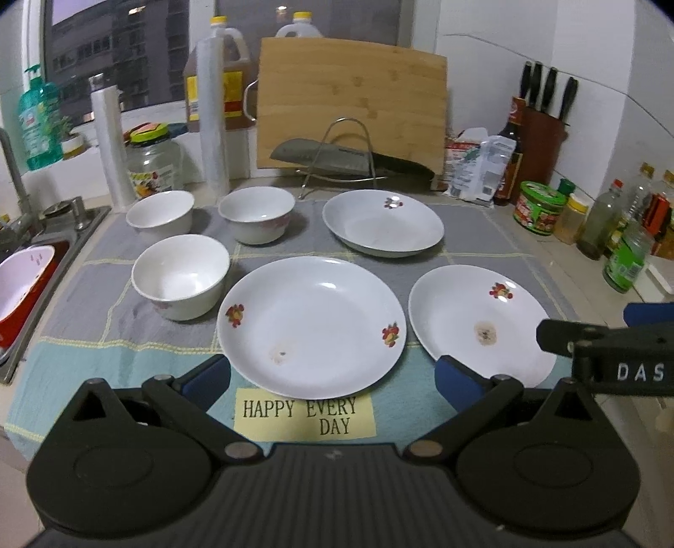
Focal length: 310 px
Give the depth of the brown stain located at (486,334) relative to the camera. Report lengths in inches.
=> 12.7 inches or so.
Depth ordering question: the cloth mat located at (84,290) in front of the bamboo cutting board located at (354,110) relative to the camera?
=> Yes
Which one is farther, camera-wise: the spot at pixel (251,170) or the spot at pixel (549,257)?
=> The spot at pixel (251,170) lies farther out.
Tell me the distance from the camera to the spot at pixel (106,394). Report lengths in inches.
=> Estimated at 2.8 inches.
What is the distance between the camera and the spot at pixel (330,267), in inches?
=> Close to 14.2 inches.
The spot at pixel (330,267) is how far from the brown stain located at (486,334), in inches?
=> roughly 7.6 inches
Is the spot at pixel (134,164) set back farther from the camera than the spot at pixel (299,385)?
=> Yes
